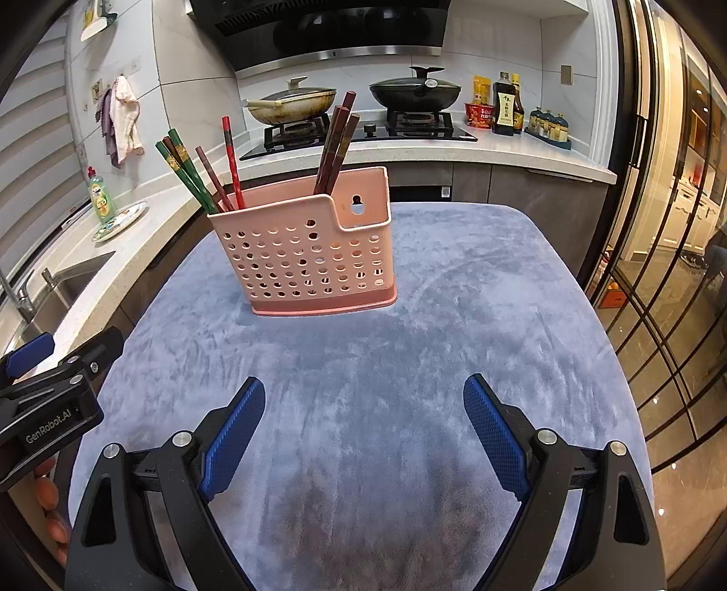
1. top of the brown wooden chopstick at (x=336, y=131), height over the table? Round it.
22cm
